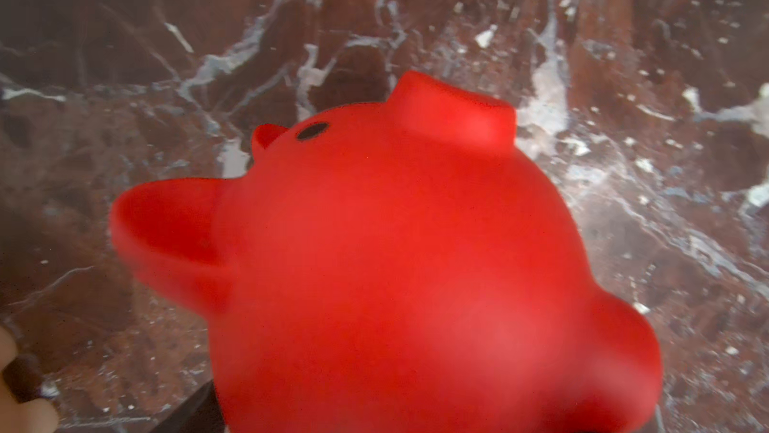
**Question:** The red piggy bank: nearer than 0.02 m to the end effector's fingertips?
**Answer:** No.

